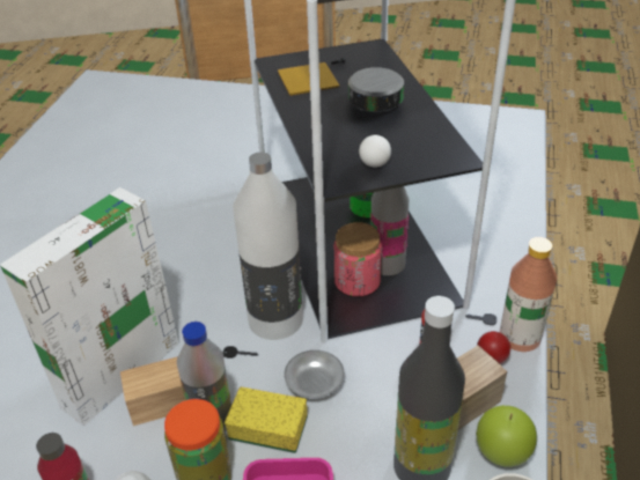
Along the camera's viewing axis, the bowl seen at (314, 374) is 42.8 inches out.
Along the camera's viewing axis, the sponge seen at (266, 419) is 38.8 inches out.
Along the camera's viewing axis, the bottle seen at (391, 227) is 46.0 inches out.
